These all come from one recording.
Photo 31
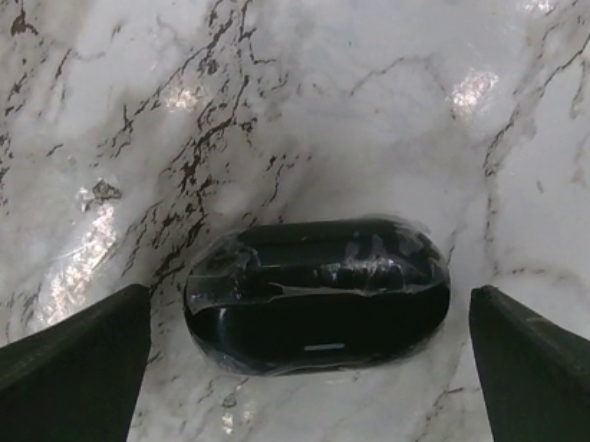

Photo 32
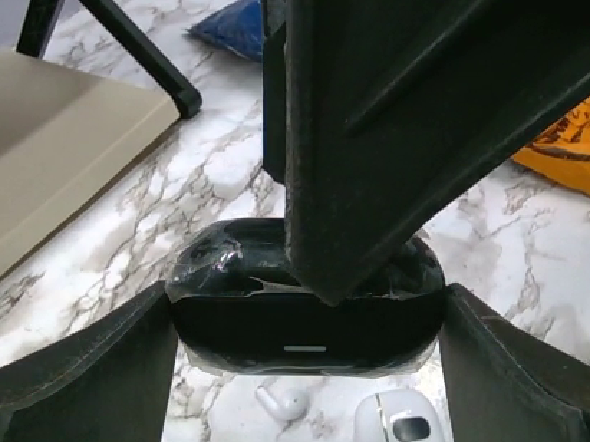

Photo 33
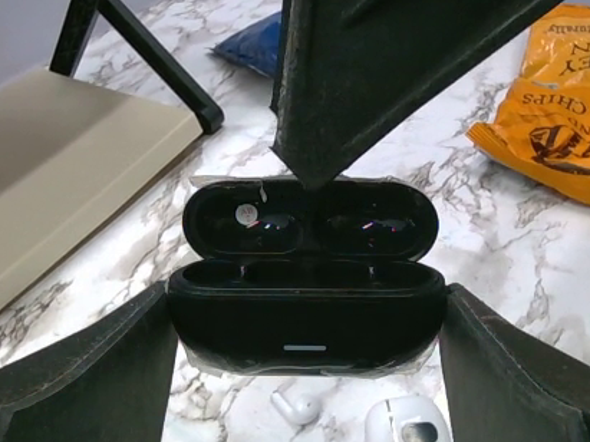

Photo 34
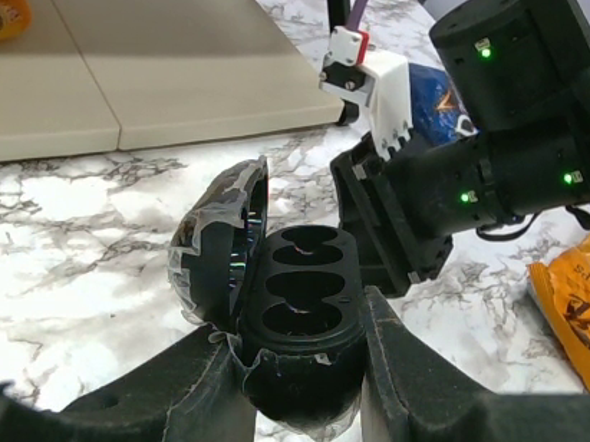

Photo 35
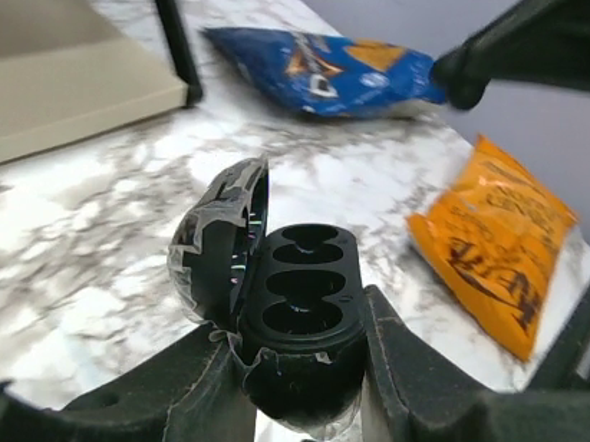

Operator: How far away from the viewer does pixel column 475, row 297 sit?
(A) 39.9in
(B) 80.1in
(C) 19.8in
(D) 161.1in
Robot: C
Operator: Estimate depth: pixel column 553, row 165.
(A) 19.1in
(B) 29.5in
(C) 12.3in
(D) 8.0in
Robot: B
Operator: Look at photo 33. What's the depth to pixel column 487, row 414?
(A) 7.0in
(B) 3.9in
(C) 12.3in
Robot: B
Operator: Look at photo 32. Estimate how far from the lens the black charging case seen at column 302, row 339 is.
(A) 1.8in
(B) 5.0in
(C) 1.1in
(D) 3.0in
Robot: B
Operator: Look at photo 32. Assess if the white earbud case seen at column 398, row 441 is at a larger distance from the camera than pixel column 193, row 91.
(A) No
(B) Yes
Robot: A
